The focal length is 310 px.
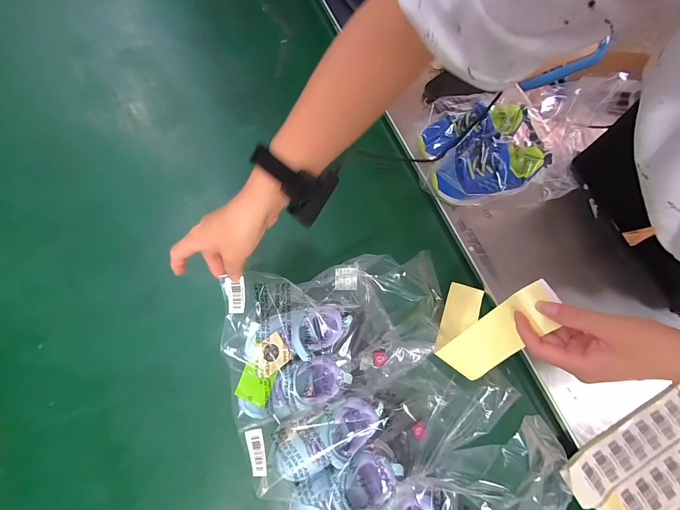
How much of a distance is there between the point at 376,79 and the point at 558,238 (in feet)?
1.387

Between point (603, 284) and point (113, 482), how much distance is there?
0.780m

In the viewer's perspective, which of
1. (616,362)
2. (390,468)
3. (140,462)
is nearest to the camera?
(616,362)

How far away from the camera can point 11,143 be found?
1.767 ft

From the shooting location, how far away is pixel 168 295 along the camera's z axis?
511mm

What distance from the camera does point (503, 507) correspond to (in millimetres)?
339

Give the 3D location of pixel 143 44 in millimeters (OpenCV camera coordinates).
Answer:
(-392, -419, 610)

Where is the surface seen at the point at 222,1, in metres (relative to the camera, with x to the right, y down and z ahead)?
(-0.240, -0.516, 0.624)

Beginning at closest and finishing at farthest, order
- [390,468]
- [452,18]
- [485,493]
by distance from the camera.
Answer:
[452,18] → [485,493] → [390,468]

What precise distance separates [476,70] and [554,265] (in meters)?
0.381

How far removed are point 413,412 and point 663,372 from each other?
0.277 meters

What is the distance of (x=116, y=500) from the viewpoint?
0.420 m

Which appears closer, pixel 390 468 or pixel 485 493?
pixel 485 493

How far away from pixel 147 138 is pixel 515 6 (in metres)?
0.589

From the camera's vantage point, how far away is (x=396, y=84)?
27.7cm

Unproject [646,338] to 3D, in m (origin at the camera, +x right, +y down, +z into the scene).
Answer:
(0.263, 0.072, 0.263)

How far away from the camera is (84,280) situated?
49.3 cm

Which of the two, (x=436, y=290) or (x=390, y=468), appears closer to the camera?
(x=390, y=468)

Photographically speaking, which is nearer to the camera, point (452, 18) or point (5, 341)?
point (452, 18)

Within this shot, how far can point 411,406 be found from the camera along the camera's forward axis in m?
0.445

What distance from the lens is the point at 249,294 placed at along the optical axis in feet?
1.368

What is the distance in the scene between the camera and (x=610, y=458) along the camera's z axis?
40.8 cm

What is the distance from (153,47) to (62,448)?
704mm
